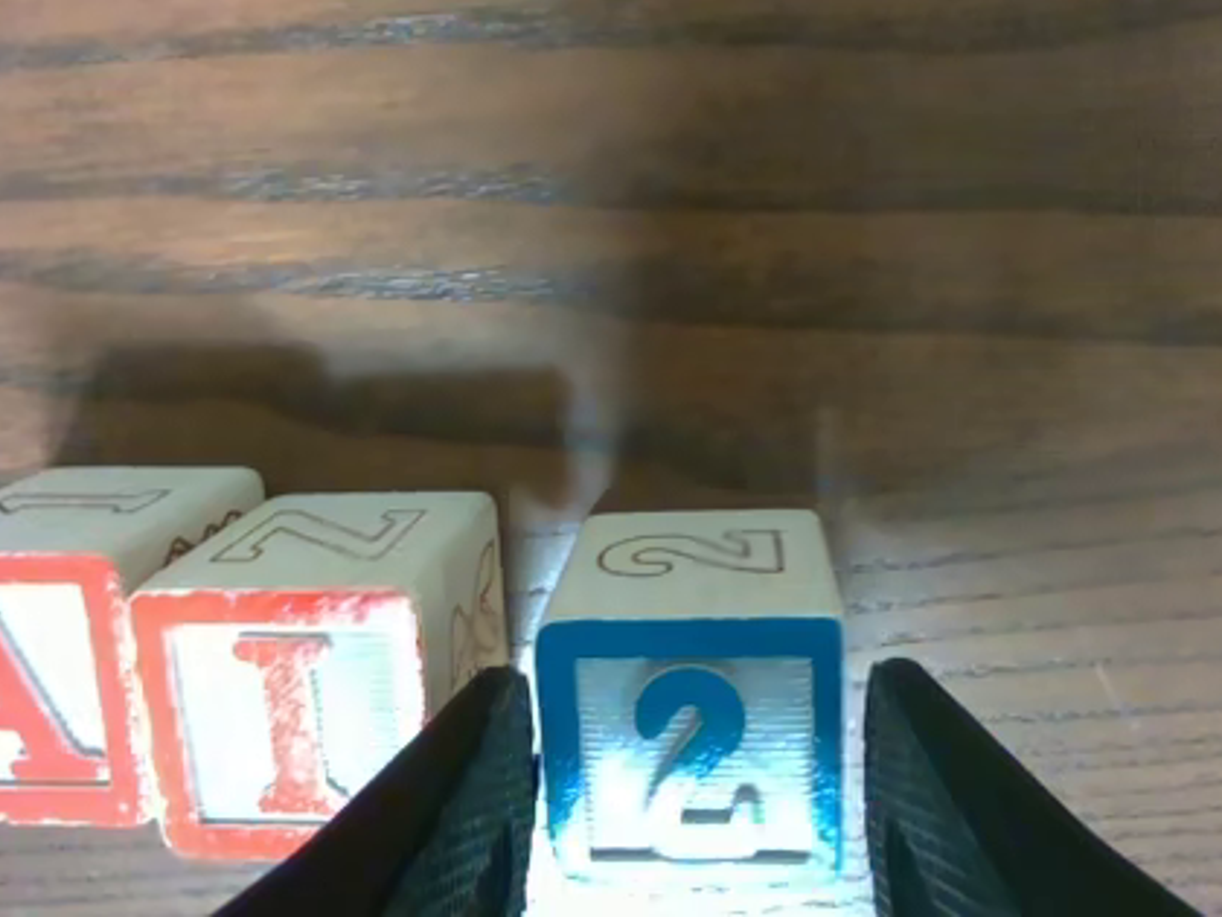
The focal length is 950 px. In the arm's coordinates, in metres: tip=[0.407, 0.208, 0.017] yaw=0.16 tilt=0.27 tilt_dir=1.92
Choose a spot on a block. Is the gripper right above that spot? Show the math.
Block: pixel (691, 630)
Spot straight below the gripper: (684, 735)
Gap right in the image: about 0.000 m
Gap up in the image: about 0.014 m
Image right, in the arm's axes = (cos(yaw), sin(yaw)) = (cos(0.16), sin(0.16)) = (0.987, 0.159)
Image up, in the arm's axes = (-sin(yaw), cos(yaw)) = (-0.159, 0.987)
Move = gap right * image right + gap up * image up = 0.000 * (0.987, 0.159) + 0.014 * (-0.159, 0.987) = (-0.002, 0.014) m
Goal = tip + move = (0.407, 0.208) + (-0.002, 0.014) = (0.405, 0.222) m
Length of the move = sqrt((-0.002)^2 + 0.014^2) = 0.014 m
Lined up (within 0.02 m)? 0.014 < 0.02, so yes
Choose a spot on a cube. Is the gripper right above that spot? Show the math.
Cube: pixel (324, 621)
Spot straight below the gripper: (684, 735)
Gap right in the image: about -0.035 m
Gap up in the image: about 0.013 m
Image right, in the arm's axes = (cos(yaw), sin(yaw)) = (cos(0.16), sin(0.16)) = (0.987, 0.159)
Image up, in the arm's axes = (-sin(yaw), cos(yaw)) = (-0.159, 0.987)
Move = gap right * image right + gap up * image up = -0.035 * (0.987, 0.159) + 0.013 * (-0.159, 0.987) = (-0.037, 0.007) m
Goal = tip + move = (0.407, 0.208) + (-0.037, 0.007) = (0.370, 0.215) m
Length of the move = sqrt((-0.037)^2 + 0.007^2) = 0.038 m
Lined up (within 0.02 m)? 0.038 >= 0.02, so no
